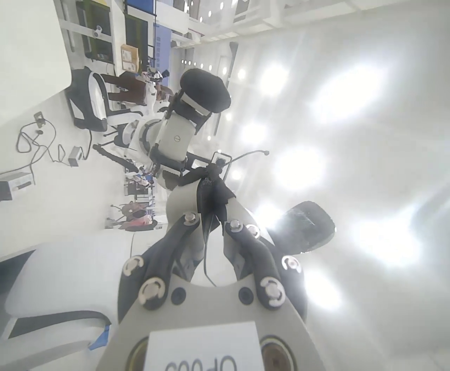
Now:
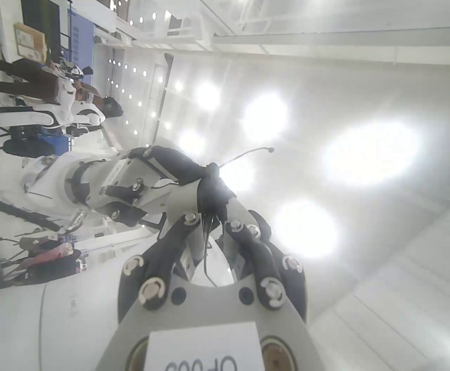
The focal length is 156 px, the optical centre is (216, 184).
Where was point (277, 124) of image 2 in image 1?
[363, 104]
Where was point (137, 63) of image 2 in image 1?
[205, 58]
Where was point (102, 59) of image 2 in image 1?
[177, 60]
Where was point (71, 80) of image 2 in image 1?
[154, 83]
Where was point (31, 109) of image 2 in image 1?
[129, 110]
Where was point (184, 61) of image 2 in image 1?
[249, 46]
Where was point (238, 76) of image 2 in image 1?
[312, 49]
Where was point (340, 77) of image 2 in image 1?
out of view
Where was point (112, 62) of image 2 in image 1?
[184, 62]
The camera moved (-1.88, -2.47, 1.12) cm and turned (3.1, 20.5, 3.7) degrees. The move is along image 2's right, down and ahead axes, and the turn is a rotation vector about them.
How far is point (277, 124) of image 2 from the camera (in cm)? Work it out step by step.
Same point in image 1: (363, 104)
Lens distortion: small
Corrected for the turn = (363, 104) rotated by (-3.1, -20.5, -3.7) degrees = (276, 124)
Disparity in x = 276 − 277 = -1 px, too small to triangulate
Depth by eye ≈ 404.6 cm
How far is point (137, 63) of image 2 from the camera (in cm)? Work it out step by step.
Same point in image 1: (205, 58)
Lens distortion: small
Corrected for the turn = (205, 58) rotated by (-3.1, -20.5, -3.7) degrees = (138, 62)
Disparity in x = 138 − 137 = 1 px, too small to triangulate
Depth by eye ≈ 575.8 cm
